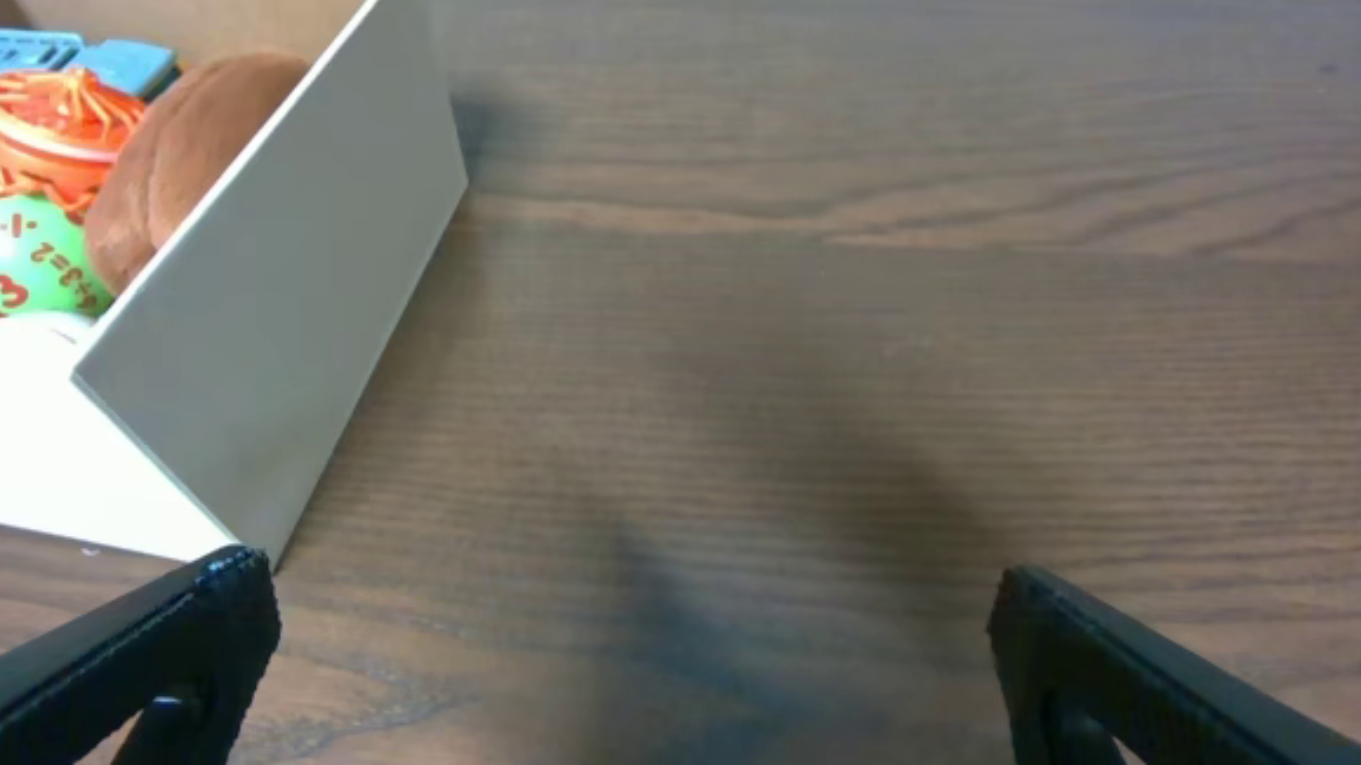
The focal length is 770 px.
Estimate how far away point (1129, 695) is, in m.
0.072
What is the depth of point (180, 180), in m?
0.216
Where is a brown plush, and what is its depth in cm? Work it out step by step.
Location: (206, 116)
Edges: (89, 255), (258, 53)
Size in the image = √((258 - 89)² + (255 - 53)²) = 263 px
Actual size ≈ 8.1 cm
Distance from the camera = focal length · actual size / size in the image = 770 · 8.1 / 263 = 23.7 cm
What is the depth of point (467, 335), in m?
0.283
